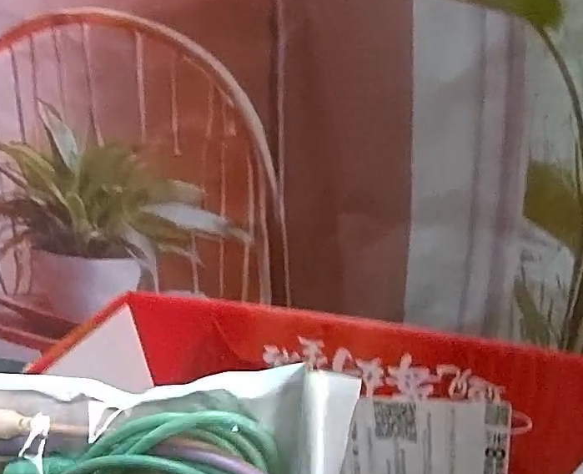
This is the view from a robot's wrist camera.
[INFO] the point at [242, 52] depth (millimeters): 524
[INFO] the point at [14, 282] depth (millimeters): 698
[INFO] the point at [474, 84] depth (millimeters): 475
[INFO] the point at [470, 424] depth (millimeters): 321
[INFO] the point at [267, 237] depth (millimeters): 577
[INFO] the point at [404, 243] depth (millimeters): 537
